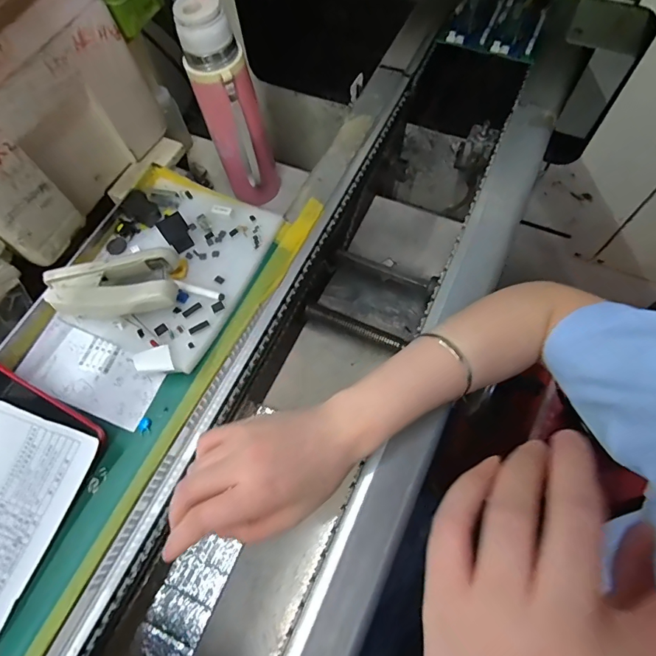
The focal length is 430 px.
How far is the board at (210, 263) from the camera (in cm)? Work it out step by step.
Edge pixels: (245, 204), (136, 369)
Physical size: about 19.5 cm
Size in the image = sqrt((245 - 136)^2 + (369 - 204)^2) = 198 px
Distance = focal length * physical size / size in the image = 430 * 19.5 / 198 = 42.3 cm
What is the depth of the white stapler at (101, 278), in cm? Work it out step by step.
Edge pixels: (44, 300), (169, 277)
Physical size: about 11.8 cm
Size in the image = sqrt((169 - 44)^2 + (300 - 277)^2) = 127 px
Distance = focal length * physical size / size in the image = 430 * 11.8 / 127 = 40.0 cm
